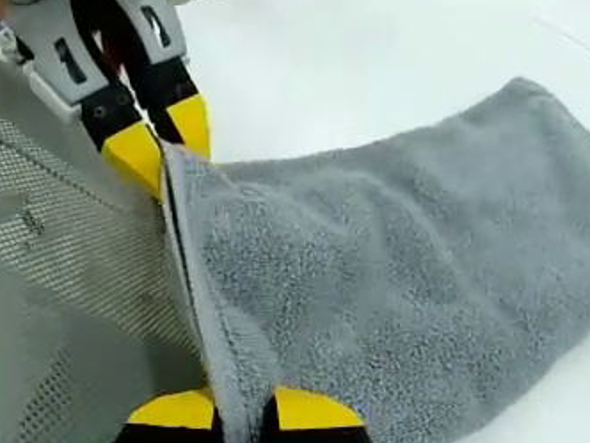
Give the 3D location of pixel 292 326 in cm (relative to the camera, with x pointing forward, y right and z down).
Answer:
(14.3, 0.0, 4.1)

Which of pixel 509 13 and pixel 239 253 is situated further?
pixel 509 13

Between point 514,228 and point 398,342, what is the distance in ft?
0.367

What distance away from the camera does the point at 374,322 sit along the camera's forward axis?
151 millimetres

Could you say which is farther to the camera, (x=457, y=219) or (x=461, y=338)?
(x=457, y=219)

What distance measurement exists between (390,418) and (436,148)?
7.00 inches

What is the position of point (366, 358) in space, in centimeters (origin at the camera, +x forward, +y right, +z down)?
(14.1, 3.0, 5.4)

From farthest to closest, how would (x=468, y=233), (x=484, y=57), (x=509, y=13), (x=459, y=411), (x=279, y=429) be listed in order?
(x=509, y=13) → (x=484, y=57) → (x=468, y=233) → (x=459, y=411) → (x=279, y=429)

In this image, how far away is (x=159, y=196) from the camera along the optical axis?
0.165 metres

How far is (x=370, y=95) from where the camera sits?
34.3 centimetres

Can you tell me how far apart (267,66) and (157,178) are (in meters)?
0.299

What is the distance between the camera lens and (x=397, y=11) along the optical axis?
485 millimetres

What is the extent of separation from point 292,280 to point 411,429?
0.079 m

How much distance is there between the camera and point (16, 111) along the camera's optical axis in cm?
19.7

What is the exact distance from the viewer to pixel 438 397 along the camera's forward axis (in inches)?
5.24

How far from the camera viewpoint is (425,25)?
1.448 ft

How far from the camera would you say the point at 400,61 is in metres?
0.380

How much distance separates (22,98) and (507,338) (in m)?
0.327

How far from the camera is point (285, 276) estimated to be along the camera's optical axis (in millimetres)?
153

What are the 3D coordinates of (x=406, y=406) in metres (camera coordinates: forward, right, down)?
(0.130, 0.045, 0.071)

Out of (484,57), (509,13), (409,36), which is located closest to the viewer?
(484,57)

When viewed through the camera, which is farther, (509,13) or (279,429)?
(509,13)

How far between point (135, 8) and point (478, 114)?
0.253 meters
